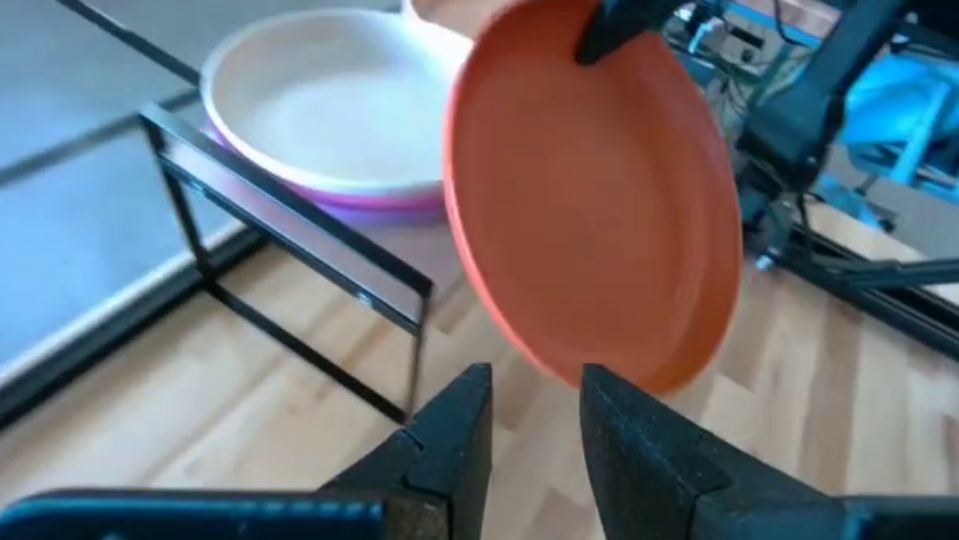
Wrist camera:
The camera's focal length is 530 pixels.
Query: Along the gripper frame's vertical axis, how far is the off-white plate at (331, 103) from where the gripper points? Use cm. Tell me briefly.
Result: Jog 5.6 cm up.
Query: Please report the left/right offset of the off-white plate at (331, 103) from the gripper. Use cm. Tell me briefly.
Result: Roughly 13.2 cm left for the off-white plate at (331, 103).
Query: Along the approach vector, what's the offset from the TCP to the off-white plate at (331, 103)? Use cm. Tell me briefly.
Result: Close to 32.0 cm.
